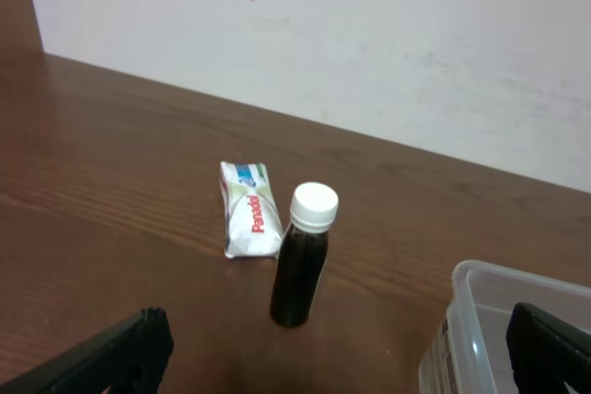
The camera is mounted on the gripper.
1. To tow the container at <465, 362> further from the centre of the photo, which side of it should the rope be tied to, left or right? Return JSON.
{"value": "right"}
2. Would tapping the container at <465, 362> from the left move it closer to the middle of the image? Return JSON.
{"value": "no"}
